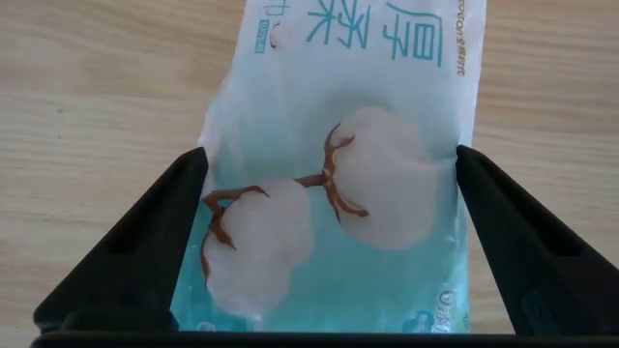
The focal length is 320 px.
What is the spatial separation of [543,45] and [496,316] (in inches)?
5.28

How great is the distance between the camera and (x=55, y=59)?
148mm

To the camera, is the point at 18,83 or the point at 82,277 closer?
the point at 82,277

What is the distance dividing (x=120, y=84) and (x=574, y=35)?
0.225 m

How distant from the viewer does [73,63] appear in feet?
0.487

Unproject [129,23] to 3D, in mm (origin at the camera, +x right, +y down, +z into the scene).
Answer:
(-85, -73, 150)

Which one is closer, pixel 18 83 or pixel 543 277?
pixel 543 277

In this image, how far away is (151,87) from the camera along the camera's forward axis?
14.9 centimetres

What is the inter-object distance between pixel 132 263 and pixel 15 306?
107 mm

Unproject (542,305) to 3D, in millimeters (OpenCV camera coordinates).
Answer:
(56, 31, 74)

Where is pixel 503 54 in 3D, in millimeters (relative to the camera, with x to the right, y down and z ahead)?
(98, -60, 155)

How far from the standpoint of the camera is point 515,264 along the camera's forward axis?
0.275 ft

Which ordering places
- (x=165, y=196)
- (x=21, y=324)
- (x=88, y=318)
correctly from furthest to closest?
(x=21, y=324) → (x=165, y=196) → (x=88, y=318)

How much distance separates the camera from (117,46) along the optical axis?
15.0 cm

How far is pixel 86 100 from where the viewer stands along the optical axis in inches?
5.80

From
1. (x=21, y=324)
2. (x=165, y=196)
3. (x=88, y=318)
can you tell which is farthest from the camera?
(x=21, y=324)

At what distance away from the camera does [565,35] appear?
0.155m

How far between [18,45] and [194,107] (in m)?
0.088

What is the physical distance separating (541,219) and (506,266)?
0.016 metres

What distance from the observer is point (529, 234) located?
0.261 feet

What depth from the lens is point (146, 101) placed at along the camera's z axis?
5.86 inches

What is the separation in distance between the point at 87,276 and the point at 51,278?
3.72 inches

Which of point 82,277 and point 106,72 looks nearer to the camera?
point 82,277
